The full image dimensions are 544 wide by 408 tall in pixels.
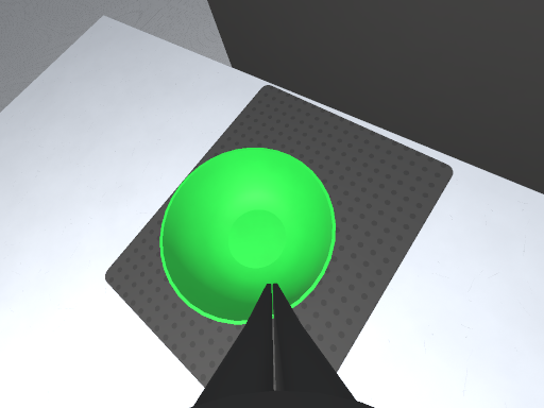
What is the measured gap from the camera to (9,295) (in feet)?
1.116

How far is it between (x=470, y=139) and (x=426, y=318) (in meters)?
0.564

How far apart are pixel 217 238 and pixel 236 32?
0.751 m

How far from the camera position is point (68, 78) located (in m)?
0.484

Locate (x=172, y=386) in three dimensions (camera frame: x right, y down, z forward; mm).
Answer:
(-109, 200, 268)

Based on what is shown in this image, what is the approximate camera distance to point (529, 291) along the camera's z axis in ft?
0.802

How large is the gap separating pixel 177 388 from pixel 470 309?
319 mm

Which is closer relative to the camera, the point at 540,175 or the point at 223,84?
the point at 223,84

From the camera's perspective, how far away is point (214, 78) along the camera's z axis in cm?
41.8

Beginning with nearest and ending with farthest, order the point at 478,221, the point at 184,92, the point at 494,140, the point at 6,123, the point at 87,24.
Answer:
the point at 478,221
the point at 184,92
the point at 6,123
the point at 494,140
the point at 87,24

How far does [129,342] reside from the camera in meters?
0.292

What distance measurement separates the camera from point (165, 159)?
376 millimetres

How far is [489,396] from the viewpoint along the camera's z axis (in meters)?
0.223

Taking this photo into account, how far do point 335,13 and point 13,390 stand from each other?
82.9 cm

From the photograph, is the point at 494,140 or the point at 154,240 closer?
the point at 154,240

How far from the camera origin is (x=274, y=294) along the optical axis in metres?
0.143

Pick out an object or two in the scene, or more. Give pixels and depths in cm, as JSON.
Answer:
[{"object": "bowl", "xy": [247, 233], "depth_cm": 30.8}]

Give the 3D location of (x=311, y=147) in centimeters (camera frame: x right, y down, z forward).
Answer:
(5.5, -7.9, 33.9)
